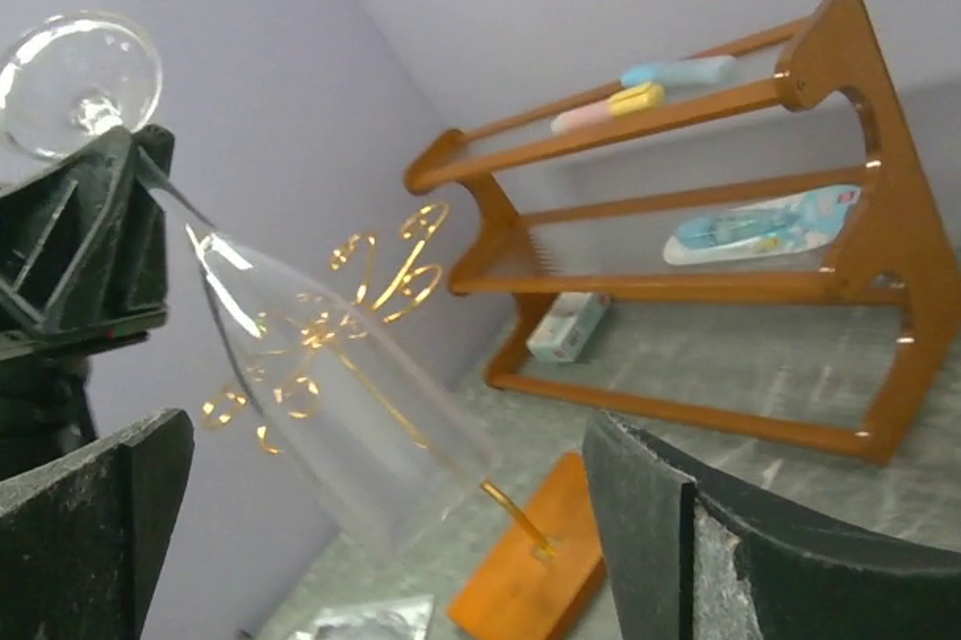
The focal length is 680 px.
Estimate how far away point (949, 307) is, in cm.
55.4
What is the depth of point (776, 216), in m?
0.56
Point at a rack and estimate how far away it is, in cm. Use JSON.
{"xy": [889, 260], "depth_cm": 50.0}
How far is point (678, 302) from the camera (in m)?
0.82
